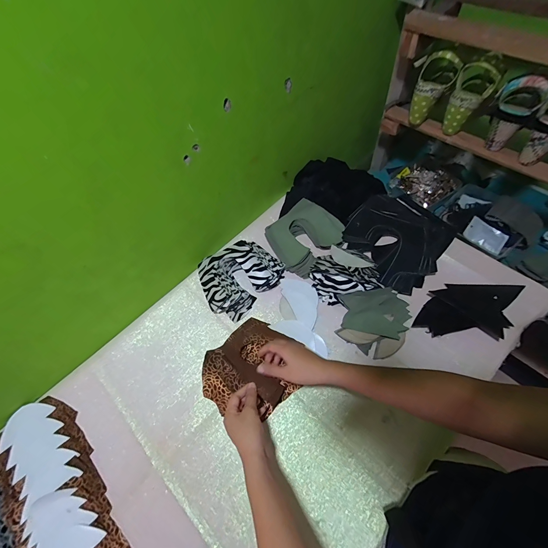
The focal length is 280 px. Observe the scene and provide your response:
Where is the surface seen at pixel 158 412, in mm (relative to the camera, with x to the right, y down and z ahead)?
(-222, 267, 541)

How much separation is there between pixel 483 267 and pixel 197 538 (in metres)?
0.748

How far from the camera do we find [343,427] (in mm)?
508

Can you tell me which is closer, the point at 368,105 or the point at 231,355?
the point at 231,355

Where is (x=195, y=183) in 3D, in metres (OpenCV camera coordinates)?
(-0.152, -0.175, 0.543)

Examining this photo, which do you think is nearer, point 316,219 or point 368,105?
point 316,219

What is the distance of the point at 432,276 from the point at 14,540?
89.9 cm

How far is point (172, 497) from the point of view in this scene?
0.475m

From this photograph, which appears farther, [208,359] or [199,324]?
[199,324]

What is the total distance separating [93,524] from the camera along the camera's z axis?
45.8cm

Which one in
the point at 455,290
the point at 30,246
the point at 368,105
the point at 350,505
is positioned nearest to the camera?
the point at 30,246

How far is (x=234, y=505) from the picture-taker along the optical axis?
0.462m

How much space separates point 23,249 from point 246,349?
1.280 feet

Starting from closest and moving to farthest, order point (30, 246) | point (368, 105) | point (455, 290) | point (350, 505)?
point (30, 246) → point (350, 505) → point (455, 290) → point (368, 105)

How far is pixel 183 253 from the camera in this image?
2.055 feet

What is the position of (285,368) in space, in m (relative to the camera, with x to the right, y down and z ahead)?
(0.019, 0.155, 0.458)

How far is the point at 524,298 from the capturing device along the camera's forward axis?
0.572 m

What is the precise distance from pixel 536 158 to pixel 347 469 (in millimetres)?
707

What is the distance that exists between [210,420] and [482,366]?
1.706 ft

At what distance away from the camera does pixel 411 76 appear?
26.81 inches

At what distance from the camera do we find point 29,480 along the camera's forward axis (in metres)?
0.501

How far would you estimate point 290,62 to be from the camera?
0.559m

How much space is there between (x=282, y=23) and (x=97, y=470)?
34.00 inches
